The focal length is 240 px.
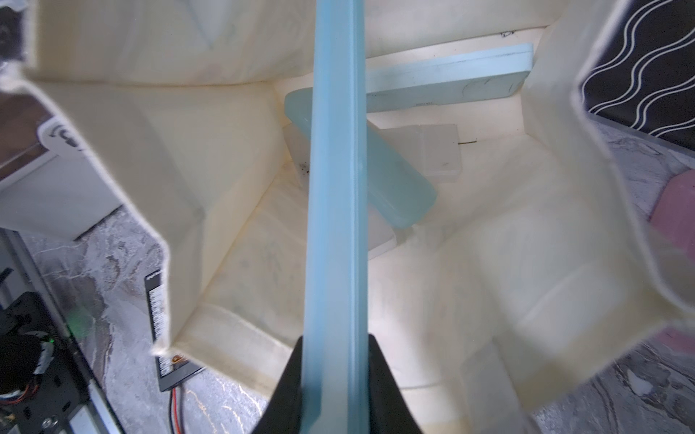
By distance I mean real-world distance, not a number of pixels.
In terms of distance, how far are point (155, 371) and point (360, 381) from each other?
37.3 centimetres

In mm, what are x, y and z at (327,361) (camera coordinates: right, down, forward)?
(-3, 35, 61)

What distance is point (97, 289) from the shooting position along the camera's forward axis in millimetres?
361

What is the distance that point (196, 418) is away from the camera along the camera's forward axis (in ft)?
0.928

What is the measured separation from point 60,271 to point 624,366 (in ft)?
2.465

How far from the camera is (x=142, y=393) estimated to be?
0.983 ft

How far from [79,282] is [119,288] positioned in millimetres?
72

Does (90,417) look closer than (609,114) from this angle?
Yes

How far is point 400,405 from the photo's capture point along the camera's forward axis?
0.066 metres

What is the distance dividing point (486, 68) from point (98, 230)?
561mm

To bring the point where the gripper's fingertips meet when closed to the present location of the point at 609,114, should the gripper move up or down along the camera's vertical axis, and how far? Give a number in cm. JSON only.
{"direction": "up", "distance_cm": 19.9}

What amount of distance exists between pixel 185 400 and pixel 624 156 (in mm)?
659

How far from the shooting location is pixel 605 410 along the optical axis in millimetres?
244

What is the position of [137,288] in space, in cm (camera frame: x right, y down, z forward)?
(-29.2, 10.3, 35.4)

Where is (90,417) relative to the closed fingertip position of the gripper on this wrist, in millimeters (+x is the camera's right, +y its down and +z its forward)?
(-302, 183, 201)

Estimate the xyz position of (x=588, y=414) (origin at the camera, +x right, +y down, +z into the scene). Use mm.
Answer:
(254, 189, 245)

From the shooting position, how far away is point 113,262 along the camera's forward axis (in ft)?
1.233

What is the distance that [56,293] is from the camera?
36.6 cm

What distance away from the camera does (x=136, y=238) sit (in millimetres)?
389

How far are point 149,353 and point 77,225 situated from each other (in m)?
0.237

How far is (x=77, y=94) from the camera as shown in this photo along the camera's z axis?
6.7 centimetres
